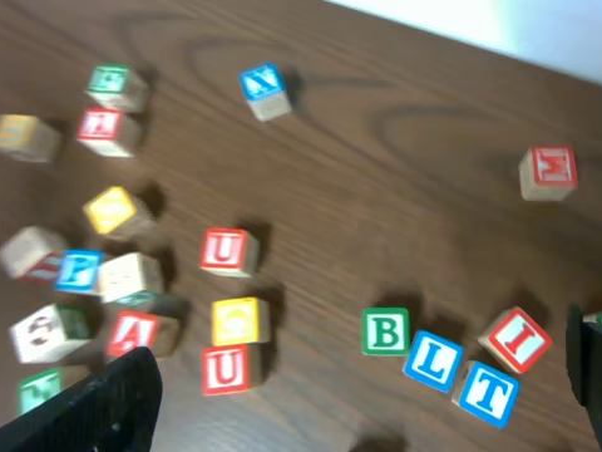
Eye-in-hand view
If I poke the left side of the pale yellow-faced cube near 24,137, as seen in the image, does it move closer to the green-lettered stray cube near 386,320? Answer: Yes
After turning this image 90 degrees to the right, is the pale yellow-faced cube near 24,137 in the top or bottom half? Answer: Top
